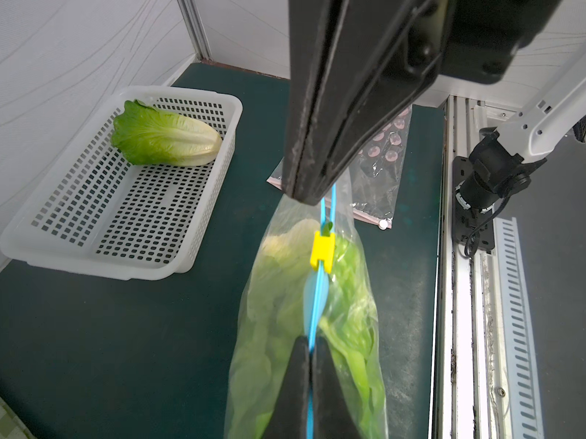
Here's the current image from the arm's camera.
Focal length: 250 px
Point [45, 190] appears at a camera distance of 0.405 meters.
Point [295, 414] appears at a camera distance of 0.063 meters.
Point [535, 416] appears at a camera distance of 0.317 meters.
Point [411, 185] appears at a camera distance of 0.498 meters.
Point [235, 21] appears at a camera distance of 0.675 meters.
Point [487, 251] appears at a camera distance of 0.422 meters.
